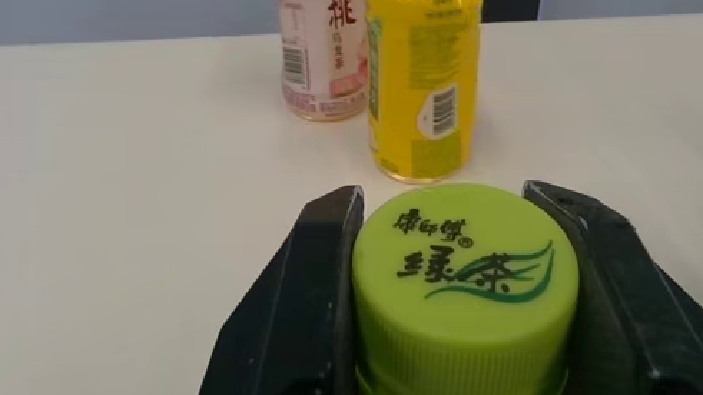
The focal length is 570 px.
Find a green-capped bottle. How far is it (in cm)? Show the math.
Position in the image: (467, 275)
Endpoints: (360, 337), (566, 337)
Size in the image = 566 - 360 = 206 px
True size ≈ 2.5 cm
Distance from the camera = focal length × true size / size in the image = 570 × 2.5 / 206 = 6.9 cm
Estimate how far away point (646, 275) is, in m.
0.067
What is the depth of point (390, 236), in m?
0.078
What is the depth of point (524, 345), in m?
0.064
